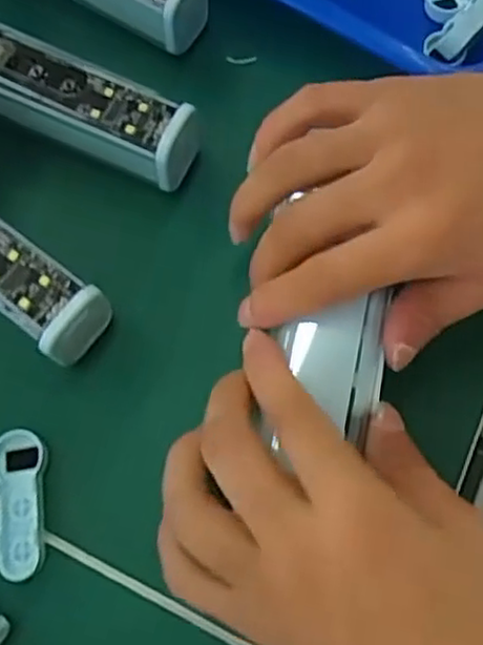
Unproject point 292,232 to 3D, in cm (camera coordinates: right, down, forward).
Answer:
(1.8, -3.1, 24.7)

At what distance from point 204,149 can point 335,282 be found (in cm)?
12.0

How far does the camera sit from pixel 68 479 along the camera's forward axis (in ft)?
0.942

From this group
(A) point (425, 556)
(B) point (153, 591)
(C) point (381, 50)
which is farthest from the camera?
(C) point (381, 50)

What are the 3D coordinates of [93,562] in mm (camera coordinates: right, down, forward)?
(-53, 85, 275)

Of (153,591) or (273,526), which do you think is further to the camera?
(153,591)

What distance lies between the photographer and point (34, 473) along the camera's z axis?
0.921 feet

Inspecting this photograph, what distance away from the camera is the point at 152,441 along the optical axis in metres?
0.295

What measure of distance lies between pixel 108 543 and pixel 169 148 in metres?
0.151

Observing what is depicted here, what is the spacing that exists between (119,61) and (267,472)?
21.9 centimetres

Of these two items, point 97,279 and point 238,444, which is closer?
point 238,444

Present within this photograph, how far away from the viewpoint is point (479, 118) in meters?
0.225

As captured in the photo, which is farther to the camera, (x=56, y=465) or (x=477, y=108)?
(x=56, y=465)

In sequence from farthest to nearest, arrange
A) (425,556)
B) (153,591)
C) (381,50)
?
(381,50) > (153,591) > (425,556)

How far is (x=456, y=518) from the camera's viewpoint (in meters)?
0.230

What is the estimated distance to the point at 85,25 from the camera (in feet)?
1.127

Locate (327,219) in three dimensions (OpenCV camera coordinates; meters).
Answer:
(0.029, -0.035, 0.241)

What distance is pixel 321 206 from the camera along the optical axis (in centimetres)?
24.0

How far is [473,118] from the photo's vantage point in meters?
0.226

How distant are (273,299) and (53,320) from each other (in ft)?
0.263

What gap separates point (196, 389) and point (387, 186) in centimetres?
12.2

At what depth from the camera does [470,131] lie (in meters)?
0.223
